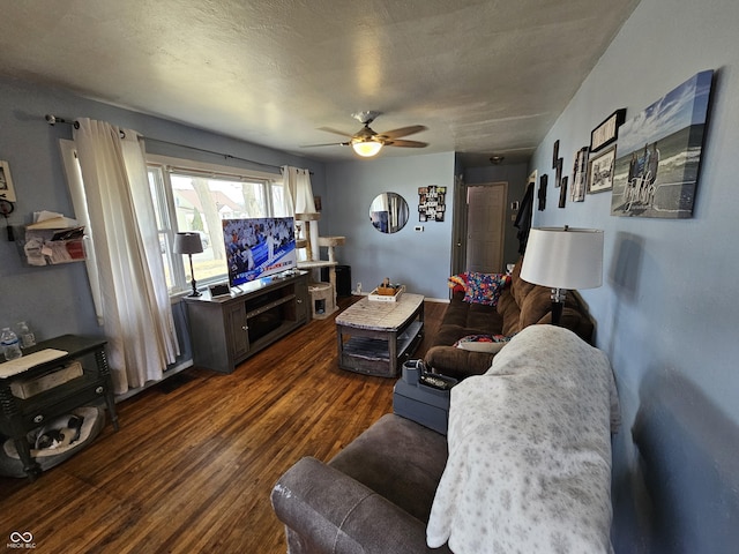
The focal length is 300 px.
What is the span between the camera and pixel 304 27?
139 centimetres

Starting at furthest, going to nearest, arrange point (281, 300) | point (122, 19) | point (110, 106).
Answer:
point (281, 300) > point (110, 106) > point (122, 19)

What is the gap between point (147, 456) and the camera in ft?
6.23

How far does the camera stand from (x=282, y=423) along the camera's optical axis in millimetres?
2182

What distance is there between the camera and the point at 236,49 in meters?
1.56

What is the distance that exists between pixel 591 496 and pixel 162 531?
1.84 metres

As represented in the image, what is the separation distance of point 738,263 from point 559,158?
2540 mm

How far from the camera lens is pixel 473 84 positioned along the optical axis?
81.8 inches

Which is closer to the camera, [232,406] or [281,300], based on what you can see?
[232,406]

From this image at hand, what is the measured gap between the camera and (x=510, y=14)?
1.33 m

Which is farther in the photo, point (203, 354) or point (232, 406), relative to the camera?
point (203, 354)

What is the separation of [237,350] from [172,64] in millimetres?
2304

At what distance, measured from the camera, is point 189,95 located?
215 cm

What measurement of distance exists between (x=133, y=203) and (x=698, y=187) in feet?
10.5

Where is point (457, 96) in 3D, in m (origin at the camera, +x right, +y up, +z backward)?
(0.67, 1.36, -2.28)

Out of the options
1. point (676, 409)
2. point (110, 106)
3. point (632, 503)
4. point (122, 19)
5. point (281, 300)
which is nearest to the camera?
point (676, 409)

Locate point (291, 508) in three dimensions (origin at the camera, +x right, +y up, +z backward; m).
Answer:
(-0.25, -0.73, -0.95)

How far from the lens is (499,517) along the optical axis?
22.7 inches

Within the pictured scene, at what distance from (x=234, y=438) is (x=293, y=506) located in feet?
4.42

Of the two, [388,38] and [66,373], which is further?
[66,373]

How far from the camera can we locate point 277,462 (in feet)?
6.05

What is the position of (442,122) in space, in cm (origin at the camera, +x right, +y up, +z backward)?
(71, 150, -293)

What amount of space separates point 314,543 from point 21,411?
6.32 feet
